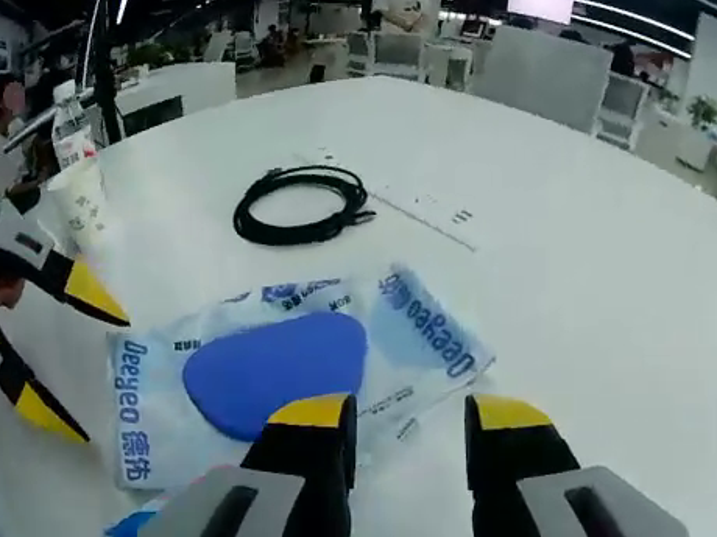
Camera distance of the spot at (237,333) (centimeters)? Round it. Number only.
19
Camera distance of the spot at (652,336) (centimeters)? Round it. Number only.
18
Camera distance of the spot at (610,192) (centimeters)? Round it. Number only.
36
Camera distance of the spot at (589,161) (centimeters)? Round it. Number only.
45
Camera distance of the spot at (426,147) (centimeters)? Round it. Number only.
45
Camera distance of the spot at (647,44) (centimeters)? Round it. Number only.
250
